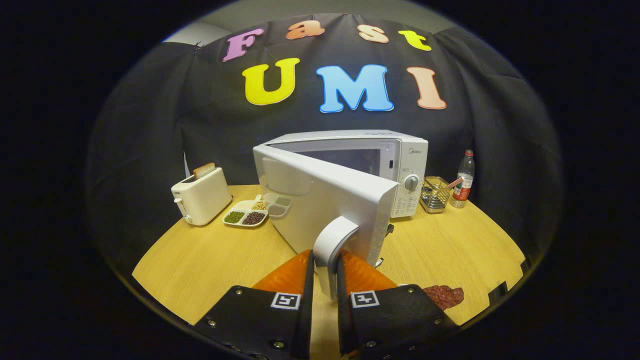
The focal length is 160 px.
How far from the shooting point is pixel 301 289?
80 mm

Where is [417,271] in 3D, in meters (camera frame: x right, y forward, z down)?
(0.190, 0.251, 0.200)

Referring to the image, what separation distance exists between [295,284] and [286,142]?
31.7 centimetres

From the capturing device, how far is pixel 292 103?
67.7 cm

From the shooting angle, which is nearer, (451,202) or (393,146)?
(393,146)

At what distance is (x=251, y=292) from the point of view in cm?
6.5

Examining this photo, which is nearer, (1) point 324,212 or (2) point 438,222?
(1) point 324,212

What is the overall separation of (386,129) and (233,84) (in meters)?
0.83

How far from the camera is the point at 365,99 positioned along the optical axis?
64.5cm

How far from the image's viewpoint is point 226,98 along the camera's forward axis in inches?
24.57

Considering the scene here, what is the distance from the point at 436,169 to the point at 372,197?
2.650 feet

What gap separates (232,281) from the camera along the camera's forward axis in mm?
247

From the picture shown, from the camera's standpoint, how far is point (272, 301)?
61 mm

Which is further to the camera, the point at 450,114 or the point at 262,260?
the point at 450,114

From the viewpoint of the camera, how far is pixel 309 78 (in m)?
0.62

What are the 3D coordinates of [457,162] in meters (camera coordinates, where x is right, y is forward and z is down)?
(0.697, 0.638, -0.146)

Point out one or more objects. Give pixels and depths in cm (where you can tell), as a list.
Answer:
- table (200, 270): 25.6 cm
- door handle (334, 245): 11.7 cm
- food (445, 296)

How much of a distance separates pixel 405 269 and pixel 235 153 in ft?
2.91
